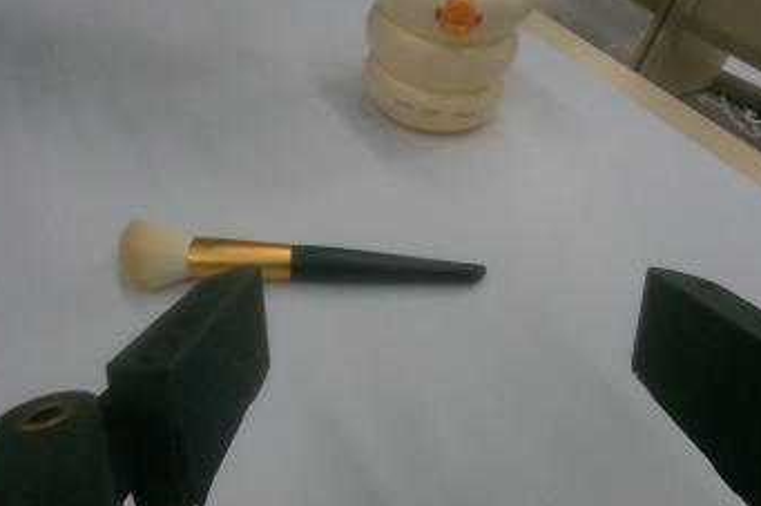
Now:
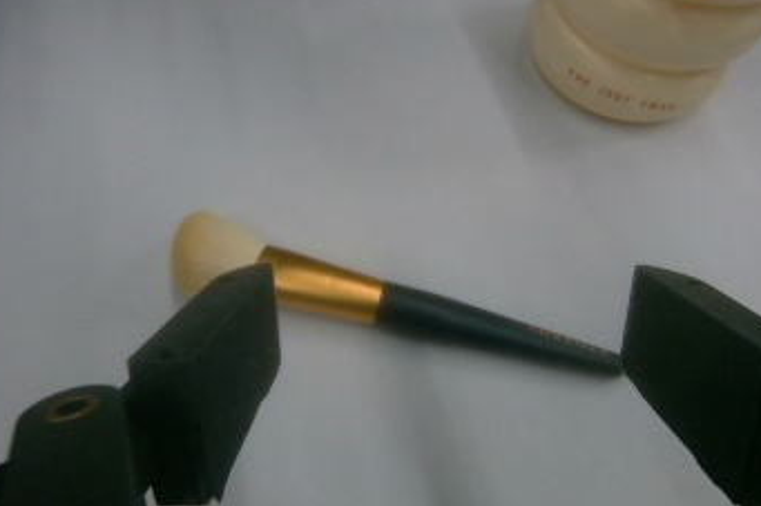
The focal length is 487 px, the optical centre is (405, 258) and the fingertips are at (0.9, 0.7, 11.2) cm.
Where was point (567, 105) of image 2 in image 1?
[403, 128]
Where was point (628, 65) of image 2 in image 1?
[435, 91]
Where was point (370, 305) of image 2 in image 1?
[284, 262]
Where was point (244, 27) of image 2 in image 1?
[141, 104]
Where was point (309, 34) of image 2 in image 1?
[196, 104]
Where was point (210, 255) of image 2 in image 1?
[155, 253]
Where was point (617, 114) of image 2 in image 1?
[438, 127]
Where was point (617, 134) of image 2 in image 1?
[442, 142]
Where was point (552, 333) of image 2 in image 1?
[430, 259]
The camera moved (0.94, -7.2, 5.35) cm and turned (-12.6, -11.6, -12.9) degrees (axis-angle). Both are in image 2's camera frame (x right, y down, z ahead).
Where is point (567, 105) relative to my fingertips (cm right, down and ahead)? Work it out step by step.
Match in image 1: (403, 128)
Lens distortion: small
Corrected for the turn = (403, 128) rotated by (12.6, 11.6, 12.9) degrees = (553, 14)
Disparity in y = 14 - 105 = -91 px
Pixels from centre = 14 - 258 = -244 px
Depth = (focal length · move down - pixels from centre · move ahead) / disparity = (487 · (-7.2) - (-244) · 5.35) / (-91) = (-3506.4 - (-1305.4)) / (-91) = -2201 / (-91) = 24.2 cm
Right of the camera = (x - centre x) · depth / focal length = (567 - 405) · 24.2 / 487 = 8.1 cm
Down from the camera = (y - centre y) · depth / focal length = (105 - 258) · 24.2 / 487 = -7.6 cm
From the fingertips = (right, down, depth) - fingertips = (8.1, -7.6, 24.2) - (0.9, 0.7, 11.2) = (7.2, -8.3, 13.0) cm
Between the fingers? no
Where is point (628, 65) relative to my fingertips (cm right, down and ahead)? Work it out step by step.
Match in image 1: (435, 91)
Lens distortion: small
Corrected for the turn = (435, 91) rotated by (12.6, 11.6, 12.9) degrees = (602, -26)
Disparity in y = -26 - 65 = -91 px
Pixels from centre = -26 - 258 = -284 px
Depth = (focal length · move down - pixels from centre · move ahead) / disparity = (487 · (-7.2) - (-284) · 5.35) / (-91) = (-3506.4 - (-1519.4)) / (-91) = -1987 / (-91) = 21.8 cm
Right of the camera = (x - centre x) · depth / focal length = (628 - 405) · 21.8 / 487 = 10.0 cm
Down from the camera = (y - centre y) · depth / focal length = (65 - 258) · 21.8 / 487 = -8.6 cm
From the fingertips = (right, down, depth) - fingertips = (10.0, -8.6, 21.8) - (0.9, 0.7, 11.2) = (9.1, -9.3, 10.6) cm
Between the fingers? no
